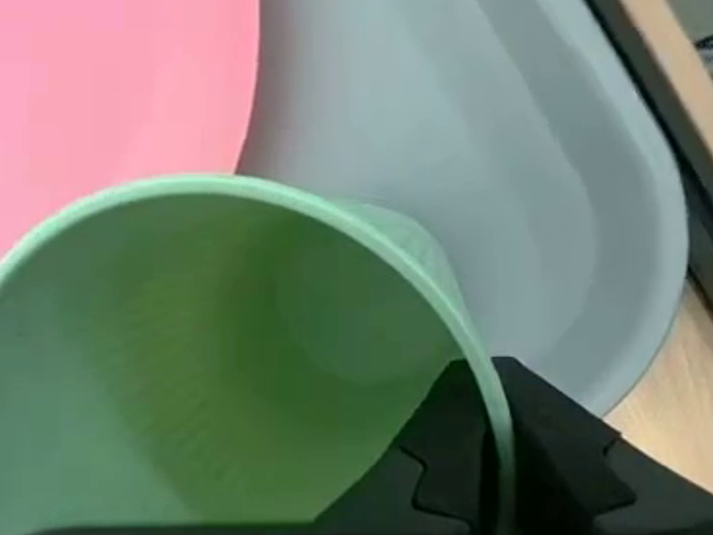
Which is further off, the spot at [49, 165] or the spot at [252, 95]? The spot at [49, 165].
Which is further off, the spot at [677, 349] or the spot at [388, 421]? The spot at [677, 349].
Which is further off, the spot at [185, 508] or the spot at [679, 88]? The spot at [679, 88].
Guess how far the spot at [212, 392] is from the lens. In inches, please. About 5.5 inches.
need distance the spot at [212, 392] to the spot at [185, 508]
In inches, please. About 1.0 inches.
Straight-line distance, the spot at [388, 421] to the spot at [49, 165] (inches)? About 5.8 inches.
